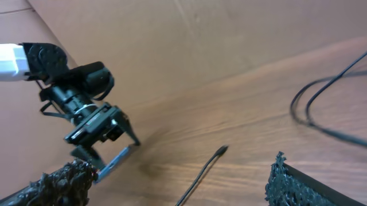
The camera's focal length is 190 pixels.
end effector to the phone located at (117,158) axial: 14.6 cm
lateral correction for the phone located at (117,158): Left
